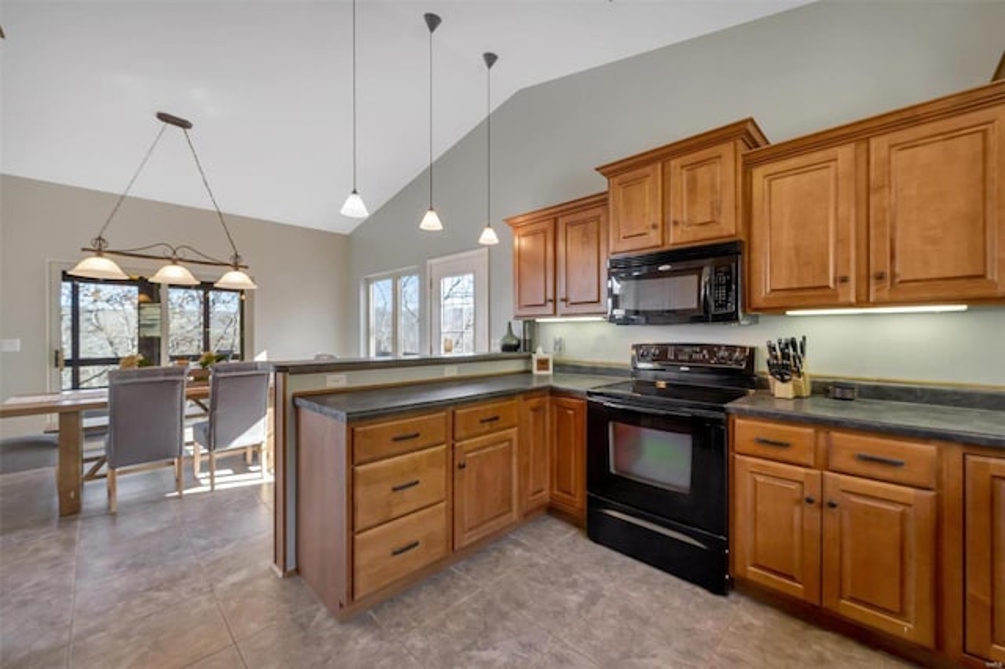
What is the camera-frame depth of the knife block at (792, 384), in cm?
213.5
